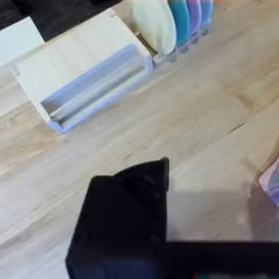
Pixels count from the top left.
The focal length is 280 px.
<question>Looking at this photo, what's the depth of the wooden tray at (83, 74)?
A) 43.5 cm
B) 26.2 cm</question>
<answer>A) 43.5 cm</answer>
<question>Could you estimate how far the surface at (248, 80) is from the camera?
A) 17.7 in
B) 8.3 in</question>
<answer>A) 17.7 in</answer>
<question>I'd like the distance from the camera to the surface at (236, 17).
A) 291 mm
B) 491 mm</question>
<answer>B) 491 mm</answer>
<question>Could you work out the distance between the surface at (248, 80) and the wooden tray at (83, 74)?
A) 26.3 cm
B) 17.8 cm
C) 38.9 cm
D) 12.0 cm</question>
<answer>A) 26.3 cm</answer>
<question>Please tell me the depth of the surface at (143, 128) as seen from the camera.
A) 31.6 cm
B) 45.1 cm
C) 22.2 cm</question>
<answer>B) 45.1 cm</answer>
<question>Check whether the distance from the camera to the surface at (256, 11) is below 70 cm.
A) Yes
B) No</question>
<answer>A) Yes</answer>
